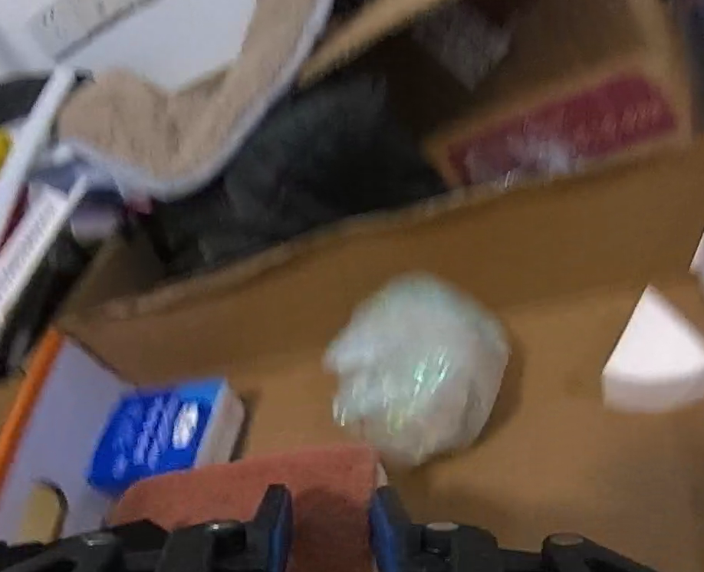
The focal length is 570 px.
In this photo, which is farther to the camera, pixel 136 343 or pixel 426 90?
pixel 426 90

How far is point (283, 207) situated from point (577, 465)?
176mm

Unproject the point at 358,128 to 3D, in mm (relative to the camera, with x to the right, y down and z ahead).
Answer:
(3, -72, 253)

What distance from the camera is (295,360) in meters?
0.265

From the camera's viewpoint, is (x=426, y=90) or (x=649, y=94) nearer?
(x=649, y=94)

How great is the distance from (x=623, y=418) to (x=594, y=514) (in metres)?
0.038

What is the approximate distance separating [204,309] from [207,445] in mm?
61

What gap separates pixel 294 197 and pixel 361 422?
12.4 cm

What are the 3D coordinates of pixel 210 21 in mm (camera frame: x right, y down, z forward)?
(-185, -364, 700)

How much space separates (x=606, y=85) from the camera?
1.025ft

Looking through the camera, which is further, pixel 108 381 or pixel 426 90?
pixel 426 90

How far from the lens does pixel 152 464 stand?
227 mm

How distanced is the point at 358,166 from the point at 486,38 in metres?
0.150

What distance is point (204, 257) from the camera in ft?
0.933

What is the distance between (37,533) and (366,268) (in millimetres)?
188

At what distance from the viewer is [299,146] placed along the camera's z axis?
0.867ft

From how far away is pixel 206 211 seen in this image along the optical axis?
291mm

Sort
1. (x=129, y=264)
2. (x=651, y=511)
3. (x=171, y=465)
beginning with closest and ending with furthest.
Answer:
(x=651, y=511)
(x=171, y=465)
(x=129, y=264)

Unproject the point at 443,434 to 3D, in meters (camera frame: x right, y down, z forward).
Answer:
(0.030, 0.048, 0.182)

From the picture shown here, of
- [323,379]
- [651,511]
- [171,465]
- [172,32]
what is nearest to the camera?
[651,511]

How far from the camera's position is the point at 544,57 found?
1.062 ft

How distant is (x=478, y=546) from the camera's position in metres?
0.087

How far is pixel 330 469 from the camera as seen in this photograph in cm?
17.3
